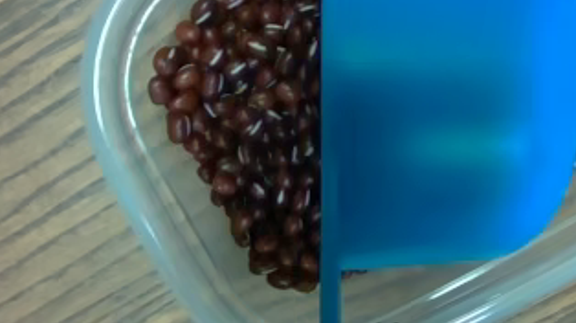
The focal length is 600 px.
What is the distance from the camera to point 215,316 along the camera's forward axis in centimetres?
14.2

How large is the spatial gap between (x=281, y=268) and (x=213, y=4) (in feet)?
0.242

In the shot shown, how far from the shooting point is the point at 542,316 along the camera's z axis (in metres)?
0.217

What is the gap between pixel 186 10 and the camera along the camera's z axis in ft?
0.505

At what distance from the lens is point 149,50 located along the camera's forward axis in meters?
0.147

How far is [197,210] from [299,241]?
0.098ft

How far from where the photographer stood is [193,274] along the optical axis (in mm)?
141

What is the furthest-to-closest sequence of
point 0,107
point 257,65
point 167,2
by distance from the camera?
point 0,107 > point 257,65 > point 167,2

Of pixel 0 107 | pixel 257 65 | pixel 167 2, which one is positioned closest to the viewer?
pixel 167 2

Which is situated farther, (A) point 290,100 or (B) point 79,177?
(B) point 79,177

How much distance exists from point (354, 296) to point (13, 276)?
0.119m

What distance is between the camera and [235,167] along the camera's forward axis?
0.542 ft

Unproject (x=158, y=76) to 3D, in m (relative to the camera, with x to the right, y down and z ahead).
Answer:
(-0.032, -0.022, 0.154)

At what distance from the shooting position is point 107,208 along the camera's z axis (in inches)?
8.36

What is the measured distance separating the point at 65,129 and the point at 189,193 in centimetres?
6.3

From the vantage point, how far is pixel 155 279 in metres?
0.216

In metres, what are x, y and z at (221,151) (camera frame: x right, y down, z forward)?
(-0.018, -0.003, 0.165)

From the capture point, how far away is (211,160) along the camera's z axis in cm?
16.5

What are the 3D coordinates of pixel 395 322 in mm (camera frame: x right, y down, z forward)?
(40, 59, 216)

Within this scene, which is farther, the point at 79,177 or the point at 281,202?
the point at 79,177

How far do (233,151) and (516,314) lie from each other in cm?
12.8

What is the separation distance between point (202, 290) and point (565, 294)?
0.481 ft

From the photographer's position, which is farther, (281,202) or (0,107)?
(0,107)
